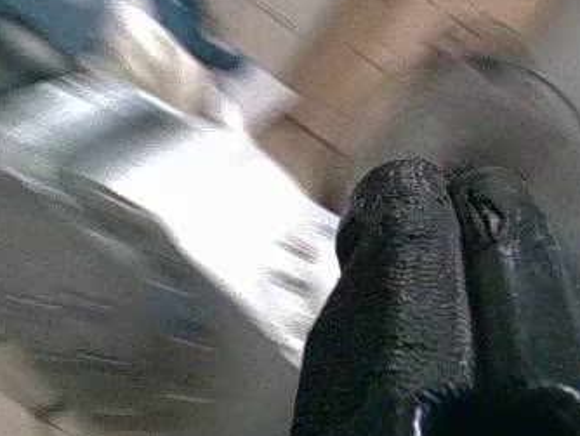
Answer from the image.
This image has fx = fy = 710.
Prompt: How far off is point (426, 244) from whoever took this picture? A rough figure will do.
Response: 7 cm

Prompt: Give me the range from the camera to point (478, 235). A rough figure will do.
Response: 7 cm

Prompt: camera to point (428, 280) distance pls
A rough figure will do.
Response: 6 cm

